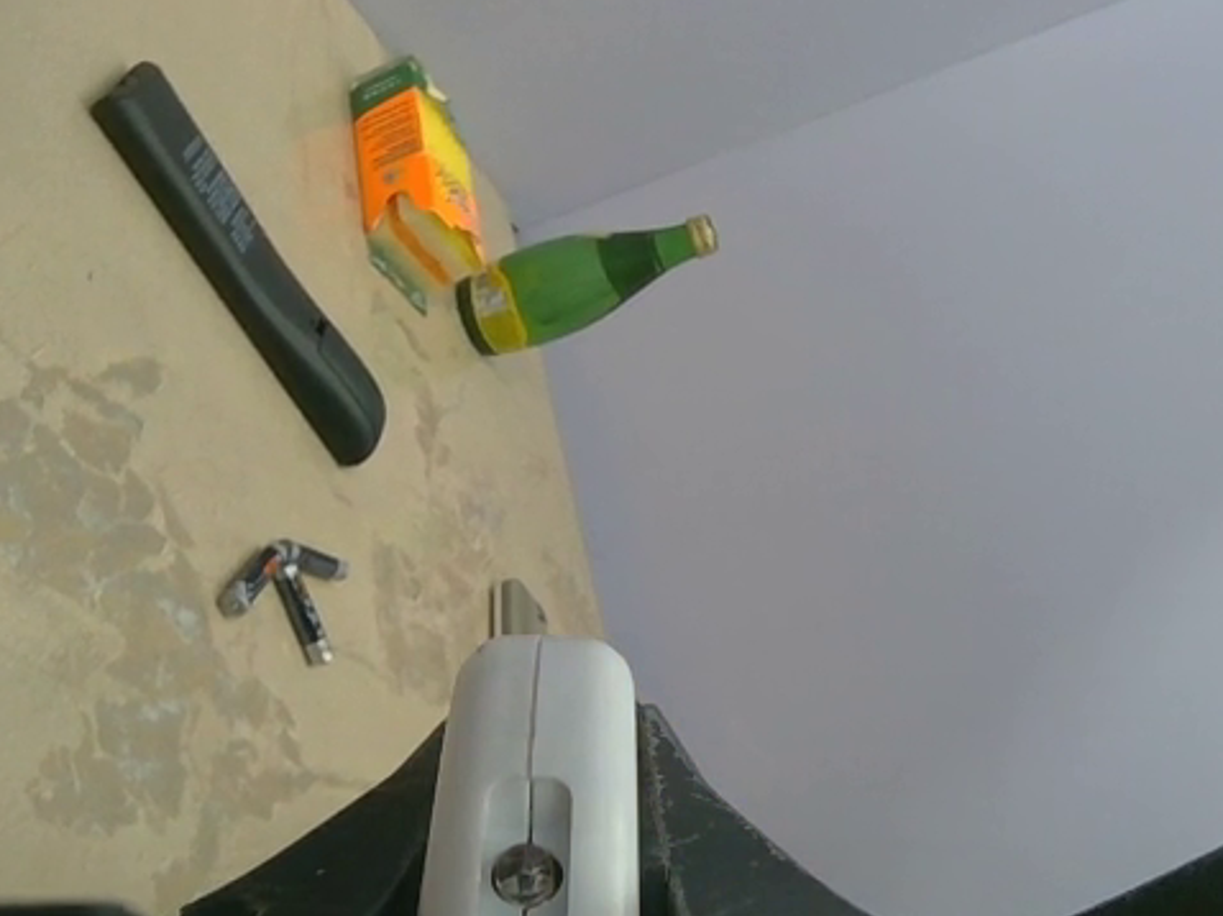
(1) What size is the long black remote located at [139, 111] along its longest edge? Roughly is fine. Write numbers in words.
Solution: Eighteen centimetres.
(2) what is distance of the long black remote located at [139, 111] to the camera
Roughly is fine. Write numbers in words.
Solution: Thirty-seven centimetres.
